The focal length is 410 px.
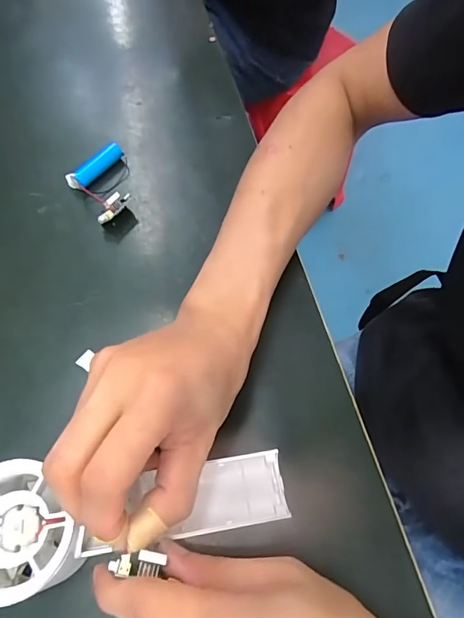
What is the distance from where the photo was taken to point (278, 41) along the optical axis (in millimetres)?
816

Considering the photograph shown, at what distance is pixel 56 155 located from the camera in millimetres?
377

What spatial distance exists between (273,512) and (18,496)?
126 mm

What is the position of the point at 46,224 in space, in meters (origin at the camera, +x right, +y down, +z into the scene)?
(-0.151, -0.068, 0.332)

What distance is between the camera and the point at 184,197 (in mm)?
351

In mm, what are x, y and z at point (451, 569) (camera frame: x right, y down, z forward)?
(200, 237, 372)

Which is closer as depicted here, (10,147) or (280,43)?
(10,147)

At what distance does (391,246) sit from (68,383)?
0.449 meters

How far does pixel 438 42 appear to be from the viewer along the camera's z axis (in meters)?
0.251

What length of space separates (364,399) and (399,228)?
9.70 inches

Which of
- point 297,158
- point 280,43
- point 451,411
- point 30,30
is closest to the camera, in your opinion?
point 297,158

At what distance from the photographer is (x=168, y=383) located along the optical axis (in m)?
0.177

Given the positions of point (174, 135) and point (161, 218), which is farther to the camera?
point (174, 135)

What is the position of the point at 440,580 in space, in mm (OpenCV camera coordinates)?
(190, 247, 372)

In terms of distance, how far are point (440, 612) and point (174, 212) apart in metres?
0.422

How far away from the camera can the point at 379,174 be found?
49.1cm

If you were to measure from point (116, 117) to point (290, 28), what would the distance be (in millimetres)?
600

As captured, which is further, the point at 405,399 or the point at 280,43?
the point at 280,43

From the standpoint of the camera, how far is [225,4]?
755mm

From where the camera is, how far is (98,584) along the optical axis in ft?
0.602

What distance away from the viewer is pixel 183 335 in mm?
212

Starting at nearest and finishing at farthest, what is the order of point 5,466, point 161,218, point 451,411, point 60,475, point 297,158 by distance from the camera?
1. point 60,475
2. point 5,466
3. point 297,158
4. point 161,218
5. point 451,411

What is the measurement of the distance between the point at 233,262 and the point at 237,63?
27.60 inches
